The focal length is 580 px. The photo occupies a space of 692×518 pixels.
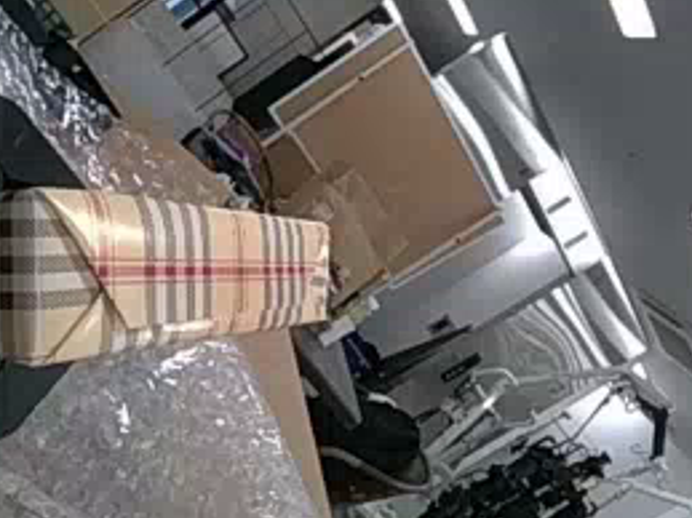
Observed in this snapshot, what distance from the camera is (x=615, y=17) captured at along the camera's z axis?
10.446 ft

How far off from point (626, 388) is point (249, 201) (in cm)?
215.6

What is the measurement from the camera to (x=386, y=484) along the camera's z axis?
182.0cm

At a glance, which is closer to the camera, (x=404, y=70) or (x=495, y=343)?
(x=404, y=70)

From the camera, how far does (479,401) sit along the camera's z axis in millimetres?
3686

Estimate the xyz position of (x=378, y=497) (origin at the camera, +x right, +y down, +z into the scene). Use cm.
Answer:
(10.3, 78.3, 189.2)

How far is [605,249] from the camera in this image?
199.47 inches

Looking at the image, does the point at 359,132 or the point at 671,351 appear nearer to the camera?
the point at 359,132

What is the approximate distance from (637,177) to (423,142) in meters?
1.560

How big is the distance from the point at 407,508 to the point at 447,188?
2110 millimetres

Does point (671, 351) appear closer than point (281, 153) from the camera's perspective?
No

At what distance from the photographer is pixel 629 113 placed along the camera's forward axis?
3.636 m

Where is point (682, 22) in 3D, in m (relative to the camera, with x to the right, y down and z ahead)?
(1.546, -1.089, 2.726)

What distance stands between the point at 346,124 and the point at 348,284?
1923mm

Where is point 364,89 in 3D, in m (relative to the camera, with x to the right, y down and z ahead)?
(0.109, -1.028, 3.530)

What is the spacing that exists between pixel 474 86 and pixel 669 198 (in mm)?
1686

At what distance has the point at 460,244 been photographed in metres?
4.026

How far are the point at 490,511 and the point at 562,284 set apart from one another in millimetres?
2465

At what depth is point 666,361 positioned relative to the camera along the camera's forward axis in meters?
5.619

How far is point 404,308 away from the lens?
5.678 m

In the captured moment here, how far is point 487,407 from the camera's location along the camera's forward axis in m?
3.623
